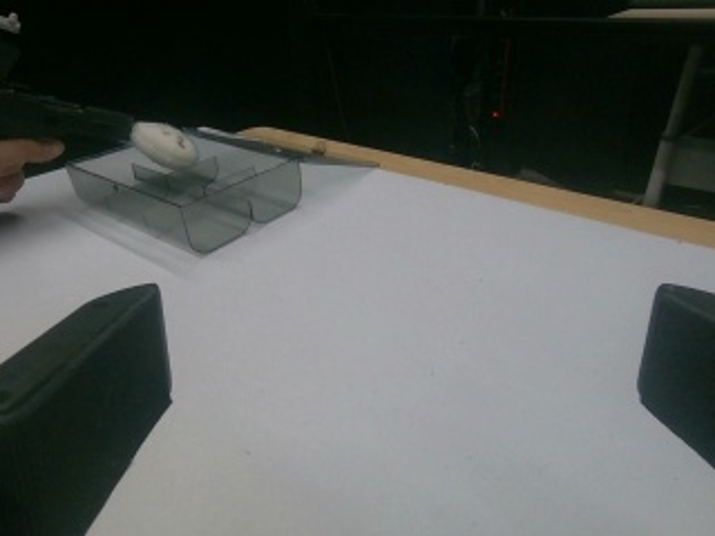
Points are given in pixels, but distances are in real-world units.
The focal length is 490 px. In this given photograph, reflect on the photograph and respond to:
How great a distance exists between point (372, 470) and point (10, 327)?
0.25m

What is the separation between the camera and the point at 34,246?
39.4 cm

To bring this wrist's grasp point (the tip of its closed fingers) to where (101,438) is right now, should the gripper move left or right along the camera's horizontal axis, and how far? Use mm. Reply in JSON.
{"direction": "left", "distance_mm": 44}

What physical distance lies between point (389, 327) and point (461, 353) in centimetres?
4.5

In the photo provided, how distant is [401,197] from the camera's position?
458 millimetres

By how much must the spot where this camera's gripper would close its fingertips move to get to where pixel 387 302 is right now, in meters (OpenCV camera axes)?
(0.013, 0.016, 0.199)

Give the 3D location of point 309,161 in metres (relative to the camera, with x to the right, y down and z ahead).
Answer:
(-0.054, -0.120, 0.549)

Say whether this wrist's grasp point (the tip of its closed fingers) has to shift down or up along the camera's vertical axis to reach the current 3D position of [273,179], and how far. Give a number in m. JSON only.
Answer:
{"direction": "up", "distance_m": 0.081}

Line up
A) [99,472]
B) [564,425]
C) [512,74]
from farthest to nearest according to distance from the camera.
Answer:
[512,74] > [564,425] > [99,472]

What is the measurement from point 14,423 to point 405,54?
1781 mm

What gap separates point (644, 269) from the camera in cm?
33.7

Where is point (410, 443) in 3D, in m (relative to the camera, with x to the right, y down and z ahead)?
(0.023, 0.078, 0.217)

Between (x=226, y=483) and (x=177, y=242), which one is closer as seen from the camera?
(x=226, y=483)

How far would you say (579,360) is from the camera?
0.26m

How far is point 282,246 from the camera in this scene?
1.252 ft

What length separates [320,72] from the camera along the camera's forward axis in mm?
1498

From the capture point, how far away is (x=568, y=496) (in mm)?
193

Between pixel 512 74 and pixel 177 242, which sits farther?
pixel 512 74

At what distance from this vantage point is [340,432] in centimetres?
22.4

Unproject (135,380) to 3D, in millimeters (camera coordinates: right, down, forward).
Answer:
(-36, 18, 78)

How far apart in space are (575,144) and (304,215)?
175.3 cm

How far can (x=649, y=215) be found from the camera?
42.9cm

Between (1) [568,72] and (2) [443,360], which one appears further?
(1) [568,72]

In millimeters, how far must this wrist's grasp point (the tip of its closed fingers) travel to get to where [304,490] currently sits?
124

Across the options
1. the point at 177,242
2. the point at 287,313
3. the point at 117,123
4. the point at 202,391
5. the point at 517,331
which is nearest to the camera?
the point at 202,391

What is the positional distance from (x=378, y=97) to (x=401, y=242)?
55.73 inches

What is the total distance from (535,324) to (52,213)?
0.44 metres
